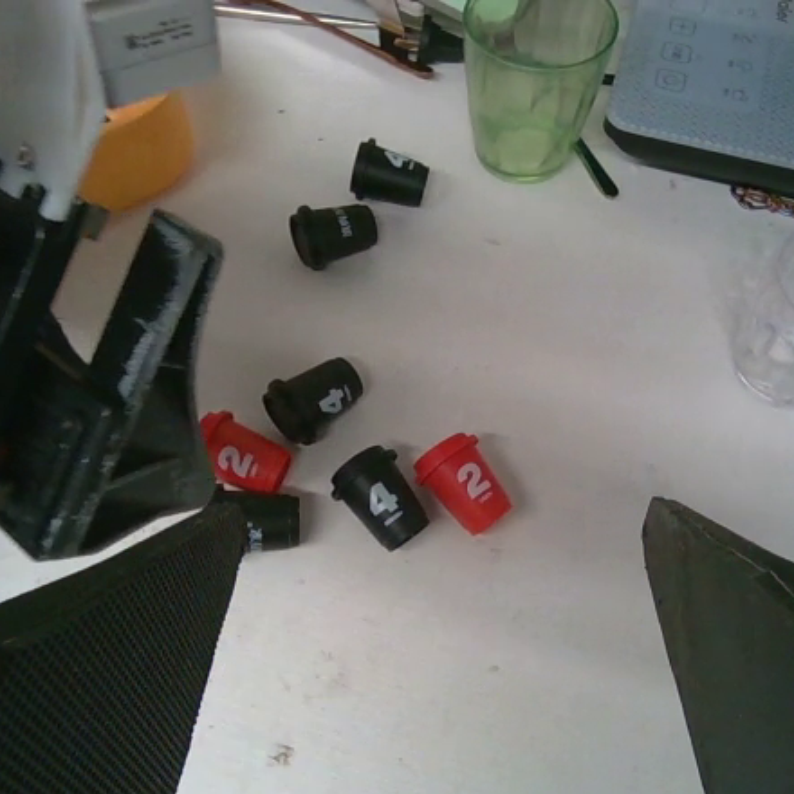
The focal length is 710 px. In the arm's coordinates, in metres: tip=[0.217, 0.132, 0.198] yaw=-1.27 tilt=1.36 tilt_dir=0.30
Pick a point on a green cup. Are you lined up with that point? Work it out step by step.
Green cup: at (529, 44)
Where the gripper would land if lowered straight down: (439, 675)
Error right in the picture ≈ 0.053 m
Error up in the picture ≈ 0.351 m
Picture right, in the arm's axes = (cos(yaw), sin(yaw)) = (cos(-1.27), sin(-1.27)) = (0.296, -0.955)
Picture up, in the arm's axes = (-sin(yaw), cos(yaw)) = (0.955, 0.296)
Move = error right · picture right + error up · picture up = 0.053 · (0.296, -0.955) + 0.351 · (0.955, 0.296) = (0.351, 0.053) m
Goal = tip + move = (0.217, 0.132) + (0.351, 0.053) = (0.568, 0.185) m
Distance to move = √(0.351² + 0.053²) = 0.355 m
Lined up (within 0.02 m)? 0.355 ≥ 0.02, so no
